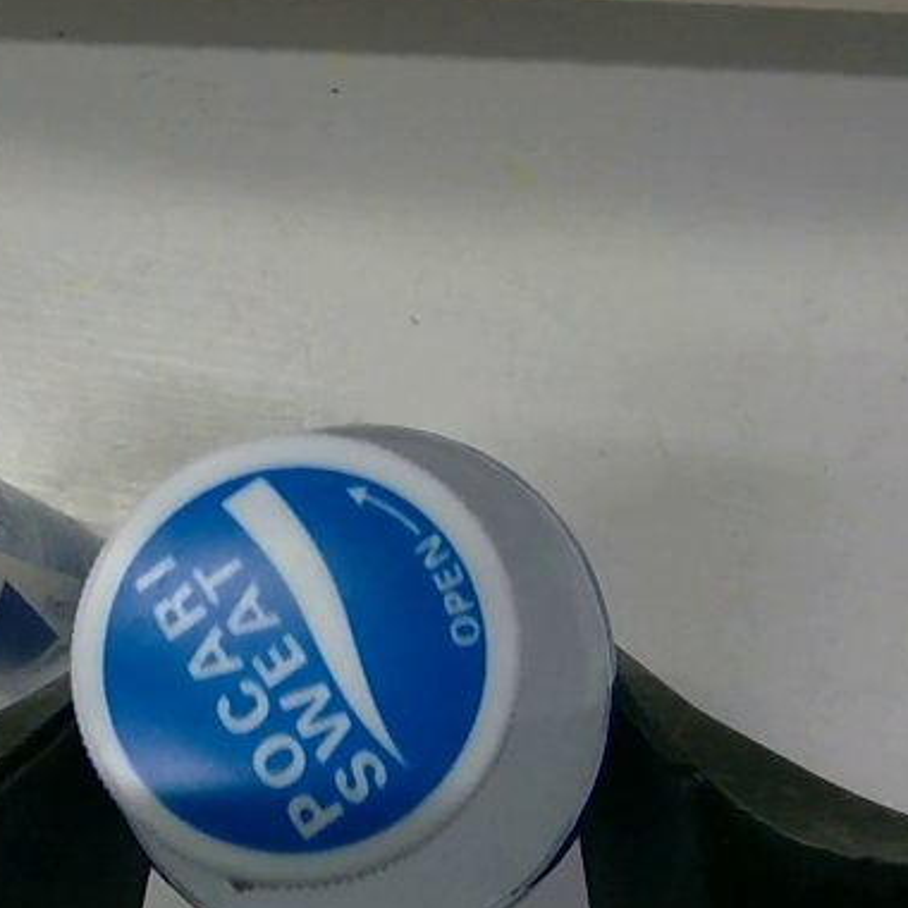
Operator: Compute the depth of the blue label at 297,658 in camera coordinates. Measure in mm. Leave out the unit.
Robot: 87
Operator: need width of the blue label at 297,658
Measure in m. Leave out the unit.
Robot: 0.04
